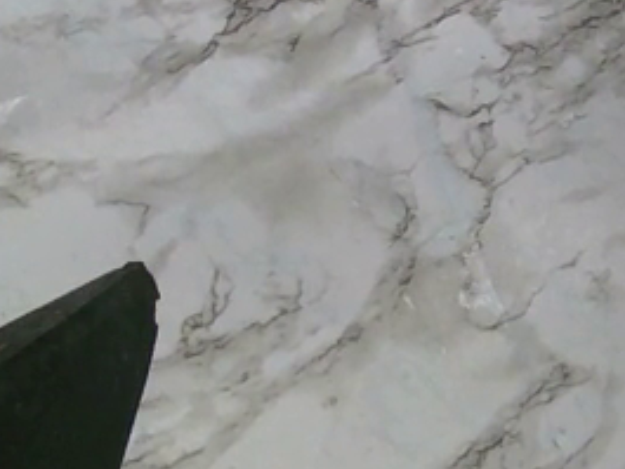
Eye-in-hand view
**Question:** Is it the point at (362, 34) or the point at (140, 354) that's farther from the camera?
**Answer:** the point at (362, 34)

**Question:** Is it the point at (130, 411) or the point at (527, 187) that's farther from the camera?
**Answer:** the point at (527, 187)

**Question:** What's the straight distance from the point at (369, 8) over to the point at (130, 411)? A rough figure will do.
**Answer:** 249 millimetres

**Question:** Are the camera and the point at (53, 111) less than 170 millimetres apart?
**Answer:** no

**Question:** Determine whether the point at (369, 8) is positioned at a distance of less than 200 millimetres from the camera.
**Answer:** no

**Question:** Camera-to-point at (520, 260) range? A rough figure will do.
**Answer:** 387 millimetres

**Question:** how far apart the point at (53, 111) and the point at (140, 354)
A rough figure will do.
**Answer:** 216 millimetres

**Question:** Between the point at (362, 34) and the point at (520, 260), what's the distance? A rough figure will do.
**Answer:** 116 millimetres

